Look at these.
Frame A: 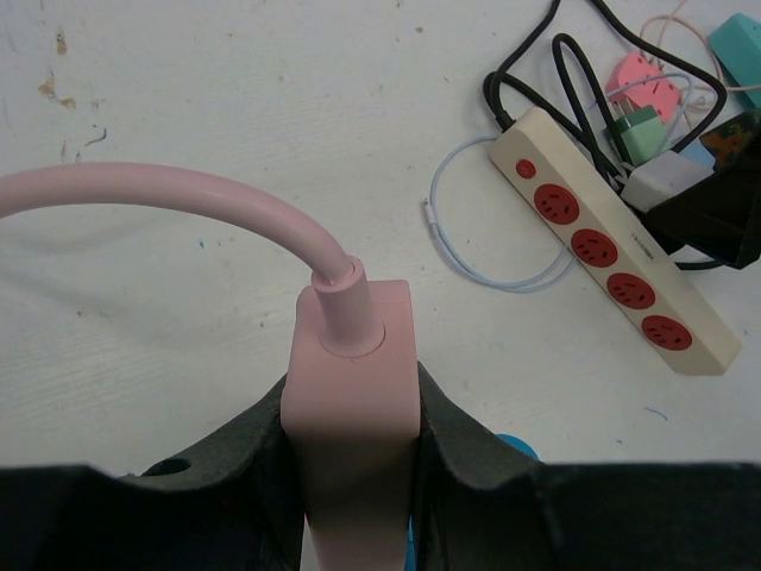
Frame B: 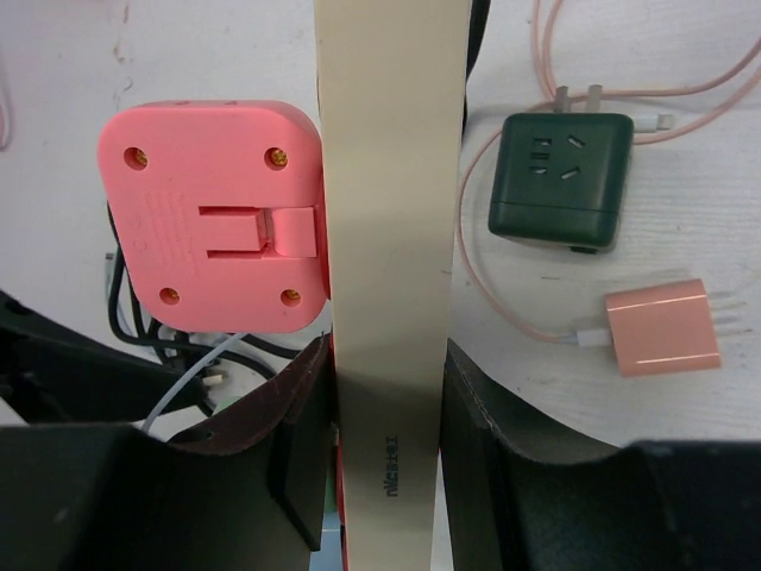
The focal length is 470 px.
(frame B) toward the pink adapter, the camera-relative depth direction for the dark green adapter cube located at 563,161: closer
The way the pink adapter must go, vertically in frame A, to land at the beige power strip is up.
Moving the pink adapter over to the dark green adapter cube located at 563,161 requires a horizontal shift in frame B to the right.
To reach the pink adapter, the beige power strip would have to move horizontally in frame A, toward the left.
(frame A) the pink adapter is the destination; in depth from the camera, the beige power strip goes closer
